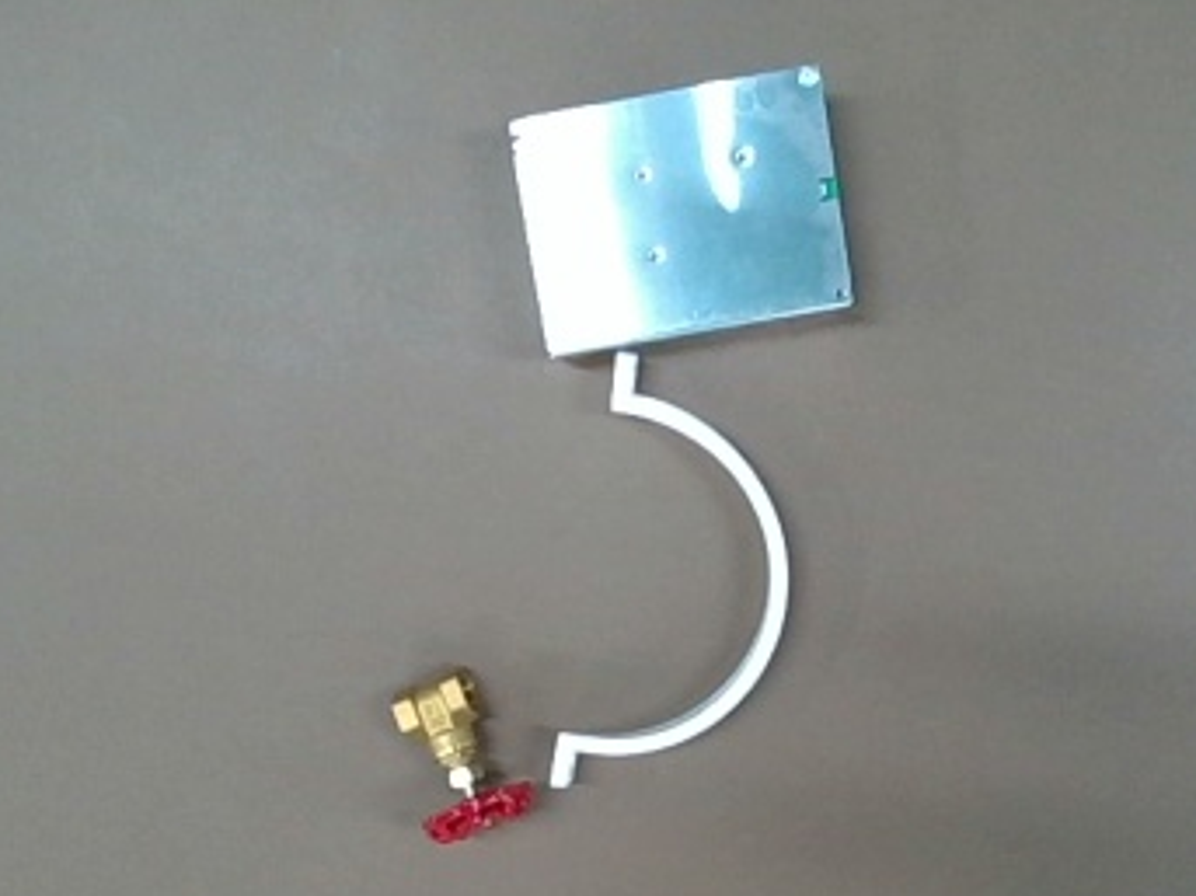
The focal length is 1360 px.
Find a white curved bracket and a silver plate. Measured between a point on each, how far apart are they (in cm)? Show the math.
White curved bracket: at (664, 737), depth ≈ 62.0 cm
Silver plate: at (685, 214), depth ≈ 56.1 cm
Offset in the image plane ≈ 22.2 cm
Depth offset = 62.0 − 56.1 = 5.9 cm
Distance = √(offset in the image plane² + depth offset²) = √(22.2² + 5.9²) = 23.0 cm
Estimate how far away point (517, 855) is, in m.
0.650
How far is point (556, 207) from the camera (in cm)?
56.3
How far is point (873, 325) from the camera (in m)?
0.601
